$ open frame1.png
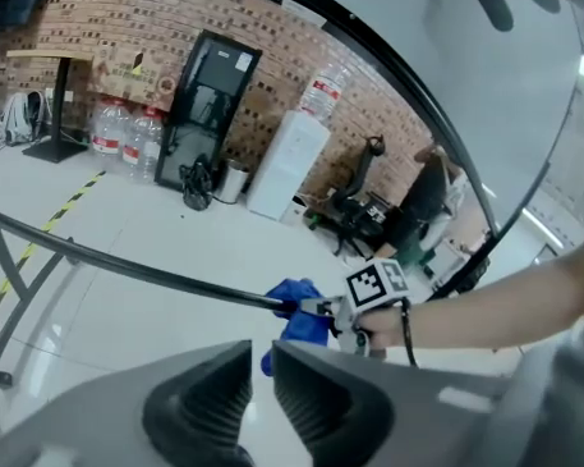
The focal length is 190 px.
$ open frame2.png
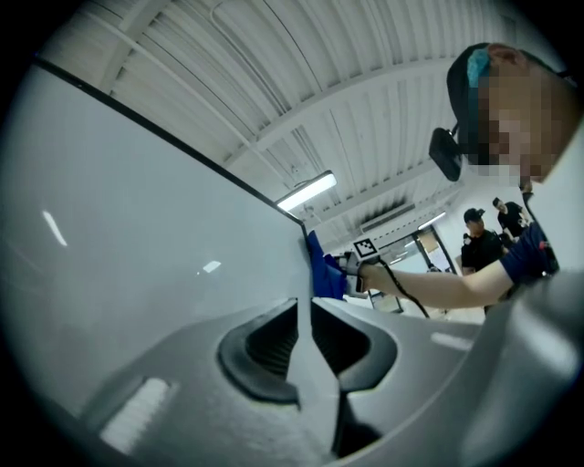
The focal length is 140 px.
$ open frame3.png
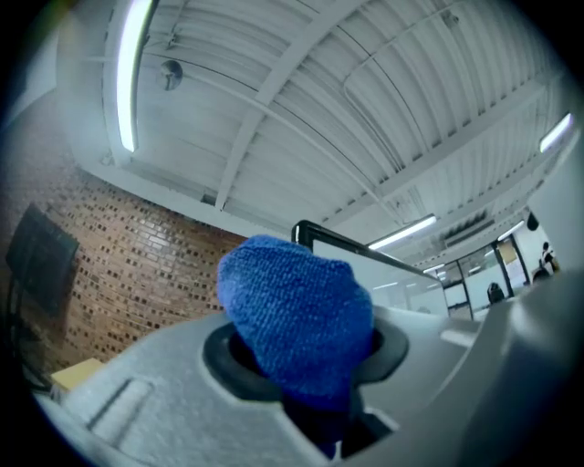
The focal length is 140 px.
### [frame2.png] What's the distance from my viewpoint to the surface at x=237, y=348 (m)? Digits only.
0.055

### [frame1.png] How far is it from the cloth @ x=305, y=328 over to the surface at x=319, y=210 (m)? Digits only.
1.784

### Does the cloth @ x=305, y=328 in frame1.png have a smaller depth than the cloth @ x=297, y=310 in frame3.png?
No

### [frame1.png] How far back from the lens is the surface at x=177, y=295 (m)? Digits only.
0.640

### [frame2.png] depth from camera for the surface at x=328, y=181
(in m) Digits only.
1.134

